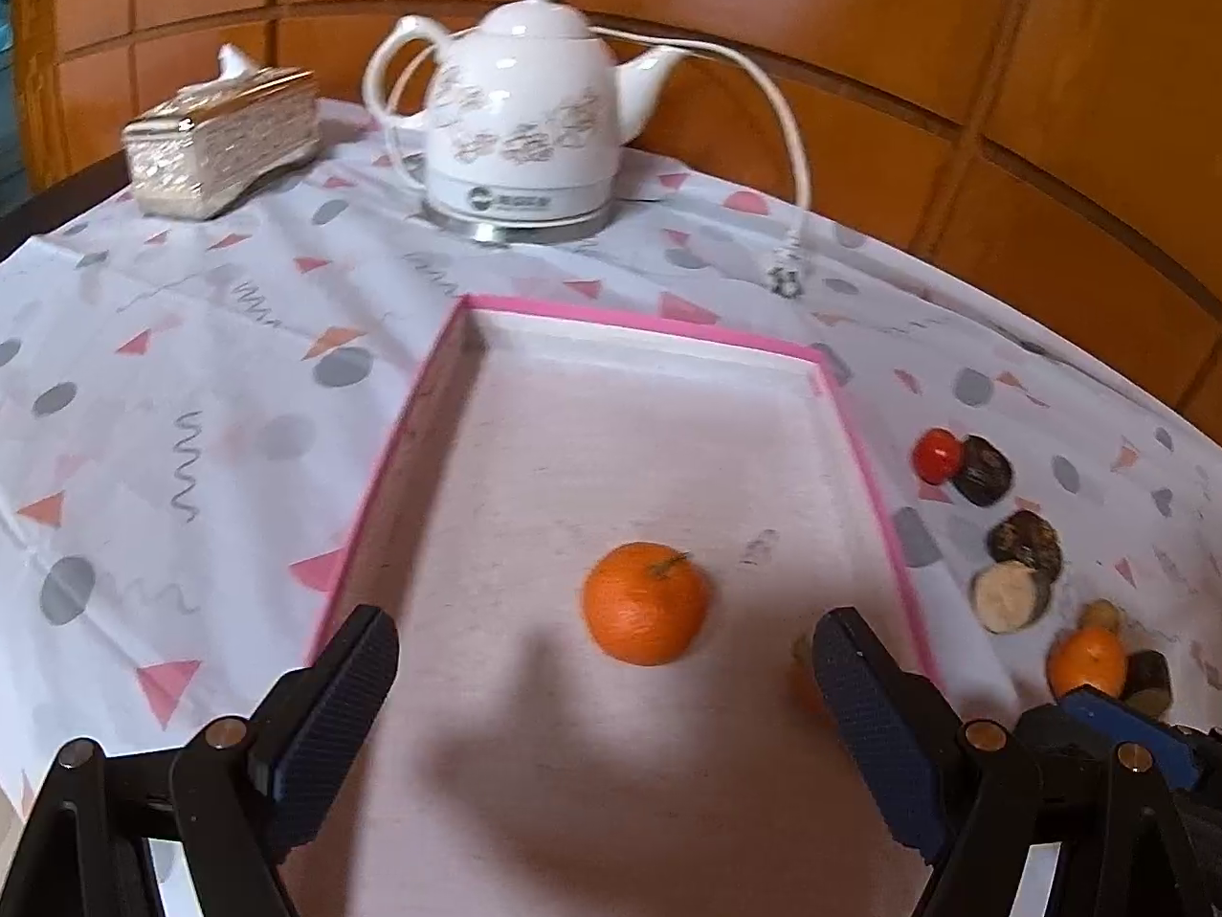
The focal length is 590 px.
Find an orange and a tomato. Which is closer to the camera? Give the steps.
Orange: at (643, 597), depth: about 16.5 cm
Tomato: at (935, 455), depth: about 27.2 cm
Compare the depths: 16.5 < 27.2
Answer: orange
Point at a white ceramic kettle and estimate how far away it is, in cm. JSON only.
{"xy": [525, 118], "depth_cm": 33.4}
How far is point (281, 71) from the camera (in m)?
0.410
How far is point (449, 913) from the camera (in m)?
0.116
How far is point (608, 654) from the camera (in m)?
0.172
